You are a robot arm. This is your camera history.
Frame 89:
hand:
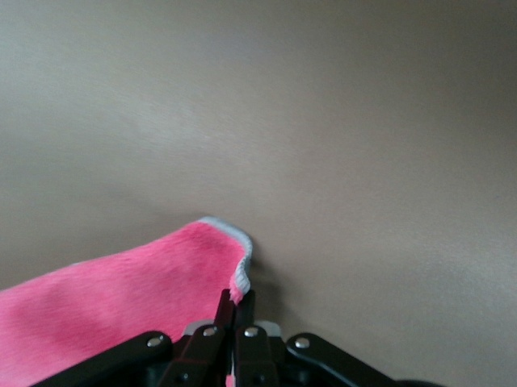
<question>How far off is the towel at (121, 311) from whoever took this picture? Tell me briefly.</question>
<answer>Approximately 158 millimeters.</answer>
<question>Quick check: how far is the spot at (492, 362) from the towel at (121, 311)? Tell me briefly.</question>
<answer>It's about 187 millimeters.</answer>
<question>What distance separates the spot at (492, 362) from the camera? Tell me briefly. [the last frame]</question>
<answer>The spot at (492, 362) sits about 154 millimeters away.</answer>
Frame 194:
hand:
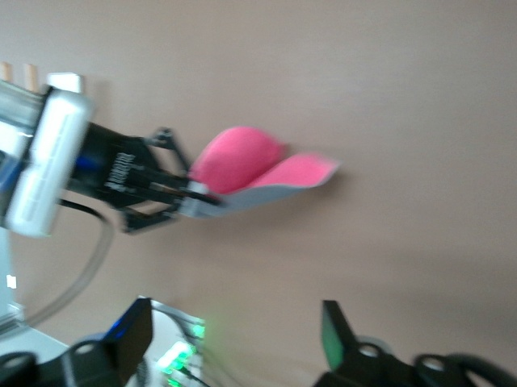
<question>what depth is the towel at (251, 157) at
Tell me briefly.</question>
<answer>It's 530 millimeters away.</answer>
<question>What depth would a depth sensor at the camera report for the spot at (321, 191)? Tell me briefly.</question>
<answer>Somewhere near 570 millimeters.</answer>
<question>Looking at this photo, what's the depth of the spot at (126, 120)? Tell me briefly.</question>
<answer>The spot at (126, 120) sits about 737 millimeters away.</answer>
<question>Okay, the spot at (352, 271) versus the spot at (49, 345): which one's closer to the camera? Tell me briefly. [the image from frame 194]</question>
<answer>The spot at (352, 271), I think.</answer>
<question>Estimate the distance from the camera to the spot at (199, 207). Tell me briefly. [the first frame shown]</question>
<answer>Depth: 173 millimeters.</answer>
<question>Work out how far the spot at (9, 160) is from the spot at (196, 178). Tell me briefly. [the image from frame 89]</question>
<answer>Approximately 117 millimeters.</answer>
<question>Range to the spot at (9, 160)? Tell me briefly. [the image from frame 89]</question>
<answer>About 187 millimeters from the camera.</answer>
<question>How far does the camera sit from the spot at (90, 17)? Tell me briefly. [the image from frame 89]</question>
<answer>Maybe 187 millimeters.</answer>
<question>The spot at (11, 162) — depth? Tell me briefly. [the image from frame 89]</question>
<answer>Depth: 187 millimeters.</answer>
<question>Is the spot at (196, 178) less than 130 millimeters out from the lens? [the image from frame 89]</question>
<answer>no</answer>
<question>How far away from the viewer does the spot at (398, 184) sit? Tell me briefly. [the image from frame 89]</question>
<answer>About 163 millimeters from the camera.</answer>
